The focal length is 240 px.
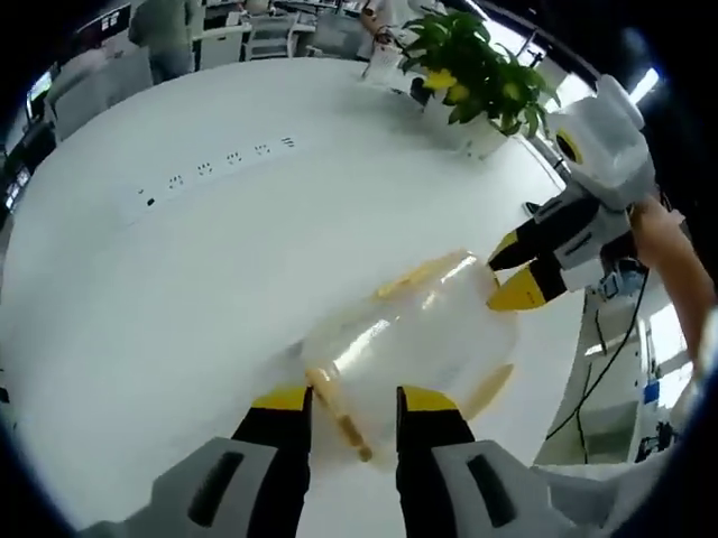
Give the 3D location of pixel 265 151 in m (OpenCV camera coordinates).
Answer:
(-0.122, -0.175, 0.280)

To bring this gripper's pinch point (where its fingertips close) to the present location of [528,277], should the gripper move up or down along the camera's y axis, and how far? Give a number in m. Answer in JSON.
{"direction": "up", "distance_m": 0.051}

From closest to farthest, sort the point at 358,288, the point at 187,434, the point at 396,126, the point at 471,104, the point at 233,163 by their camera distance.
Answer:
the point at 187,434
the point at 358,288
the point at 233,163
the point at 471,104
the point at 396,126

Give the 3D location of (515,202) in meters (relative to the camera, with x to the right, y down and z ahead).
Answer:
(0.386, -0.181, 0.445)

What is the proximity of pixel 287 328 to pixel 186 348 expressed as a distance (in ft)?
0.309

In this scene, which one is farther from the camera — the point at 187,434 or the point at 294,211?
the point at 294,211

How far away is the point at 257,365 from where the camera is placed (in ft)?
0.571

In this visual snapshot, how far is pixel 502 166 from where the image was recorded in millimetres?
530

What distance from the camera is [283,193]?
0.255m

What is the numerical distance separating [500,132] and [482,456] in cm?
53.3

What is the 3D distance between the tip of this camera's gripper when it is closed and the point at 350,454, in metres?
0.105

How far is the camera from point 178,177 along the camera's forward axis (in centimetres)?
22.5

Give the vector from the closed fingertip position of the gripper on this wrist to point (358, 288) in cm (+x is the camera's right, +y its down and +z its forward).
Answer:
(0.8, -4.0, 10.6)

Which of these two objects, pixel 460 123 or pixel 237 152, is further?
pixel 460 123

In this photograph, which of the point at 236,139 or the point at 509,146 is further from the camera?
the point at 509,146

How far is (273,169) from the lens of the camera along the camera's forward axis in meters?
0.268

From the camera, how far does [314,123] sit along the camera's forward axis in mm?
341

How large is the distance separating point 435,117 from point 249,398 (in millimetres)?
604

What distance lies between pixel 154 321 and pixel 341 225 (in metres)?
0.219

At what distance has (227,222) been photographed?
0.720 feet

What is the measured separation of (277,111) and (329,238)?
29.9 centimetres

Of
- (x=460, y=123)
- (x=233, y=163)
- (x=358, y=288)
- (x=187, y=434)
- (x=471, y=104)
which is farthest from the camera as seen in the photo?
(x=460, y=123)

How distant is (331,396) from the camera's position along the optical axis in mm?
115

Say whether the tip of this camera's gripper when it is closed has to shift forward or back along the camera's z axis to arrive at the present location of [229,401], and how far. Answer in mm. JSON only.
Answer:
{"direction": "forward", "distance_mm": 29}

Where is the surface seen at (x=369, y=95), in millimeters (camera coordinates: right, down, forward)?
(43, -471, 478)

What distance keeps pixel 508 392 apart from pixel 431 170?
1.203 ft

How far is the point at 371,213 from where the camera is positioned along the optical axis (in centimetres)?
27.9
